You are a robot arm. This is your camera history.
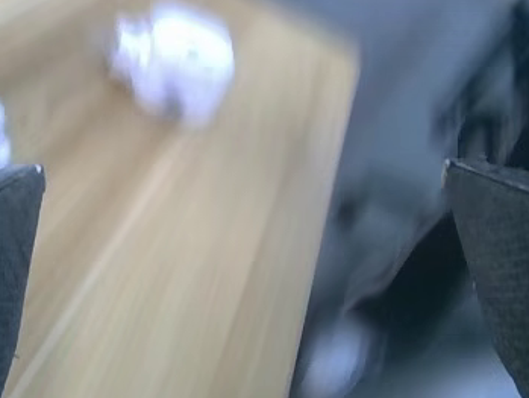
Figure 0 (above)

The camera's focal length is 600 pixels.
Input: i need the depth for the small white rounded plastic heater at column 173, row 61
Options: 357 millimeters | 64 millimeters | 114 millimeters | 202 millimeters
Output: 357 millimeters
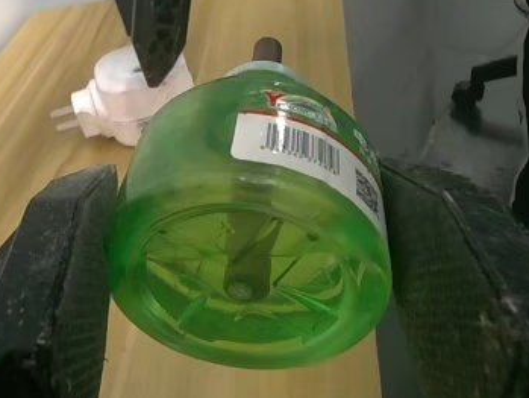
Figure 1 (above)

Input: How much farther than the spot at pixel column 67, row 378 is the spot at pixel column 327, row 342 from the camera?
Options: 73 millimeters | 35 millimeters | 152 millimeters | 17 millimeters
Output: 35 millimeters
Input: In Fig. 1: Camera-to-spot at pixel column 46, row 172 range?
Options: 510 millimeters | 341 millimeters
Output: 341 millimeters
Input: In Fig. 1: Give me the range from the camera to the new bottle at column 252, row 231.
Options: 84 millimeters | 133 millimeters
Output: 84 millimeters
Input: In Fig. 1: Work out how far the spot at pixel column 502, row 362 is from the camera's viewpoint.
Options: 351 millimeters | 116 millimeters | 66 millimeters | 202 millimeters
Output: 66 millimeters
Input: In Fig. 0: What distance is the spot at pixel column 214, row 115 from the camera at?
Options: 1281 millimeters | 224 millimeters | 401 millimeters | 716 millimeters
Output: 401 millimeters
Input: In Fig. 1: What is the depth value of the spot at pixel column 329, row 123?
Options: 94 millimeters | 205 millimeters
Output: 94 millimeters
